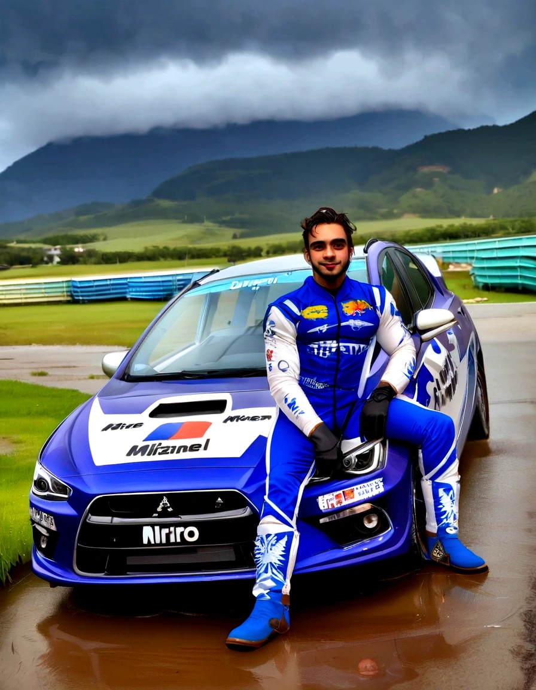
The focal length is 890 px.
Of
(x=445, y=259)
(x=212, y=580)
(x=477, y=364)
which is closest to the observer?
(x=212, y=580)

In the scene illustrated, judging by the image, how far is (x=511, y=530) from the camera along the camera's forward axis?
4.63m

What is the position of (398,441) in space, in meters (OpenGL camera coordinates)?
(0.56, -0.41, -3.83)

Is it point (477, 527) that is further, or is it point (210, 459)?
point (477, 527)

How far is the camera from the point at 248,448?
3.74 meters

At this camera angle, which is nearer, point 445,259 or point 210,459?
point 210,459

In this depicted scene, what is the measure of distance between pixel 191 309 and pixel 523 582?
8.50 feet

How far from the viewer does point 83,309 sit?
122ft

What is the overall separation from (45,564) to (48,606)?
15.2 inches

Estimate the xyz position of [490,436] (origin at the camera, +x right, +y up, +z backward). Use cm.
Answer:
(174, -72, -695)

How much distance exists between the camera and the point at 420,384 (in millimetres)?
4340

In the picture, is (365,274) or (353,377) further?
(365,274)

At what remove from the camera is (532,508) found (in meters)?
5.04

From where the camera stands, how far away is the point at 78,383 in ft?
40.1

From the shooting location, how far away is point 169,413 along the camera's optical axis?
166 inches

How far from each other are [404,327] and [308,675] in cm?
166

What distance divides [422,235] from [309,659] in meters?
67.3

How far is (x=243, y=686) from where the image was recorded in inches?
123

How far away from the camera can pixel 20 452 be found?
7.77 m

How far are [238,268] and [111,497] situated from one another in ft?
7.91

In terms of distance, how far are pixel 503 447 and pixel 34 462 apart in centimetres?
378

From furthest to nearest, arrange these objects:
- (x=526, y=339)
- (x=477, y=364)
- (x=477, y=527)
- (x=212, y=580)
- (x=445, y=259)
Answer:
(x=445, y=259)
(x=526, y=339)
(x=477, y=364)
(x=477, y=527)
(x=212, y=580)

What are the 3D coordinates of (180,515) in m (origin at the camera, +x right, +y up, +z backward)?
(-0.35, -0.68, -3.58)
